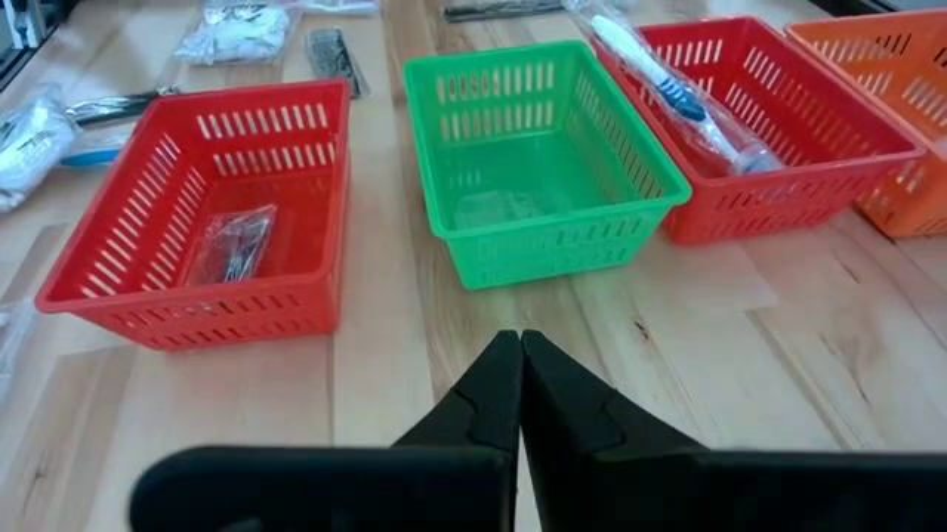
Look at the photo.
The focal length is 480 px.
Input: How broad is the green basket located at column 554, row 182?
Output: Looks like 11.2 cm.
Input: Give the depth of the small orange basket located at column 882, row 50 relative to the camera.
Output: Approximately 30.1 cm.
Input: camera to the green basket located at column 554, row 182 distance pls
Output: 29.5 cm or so.
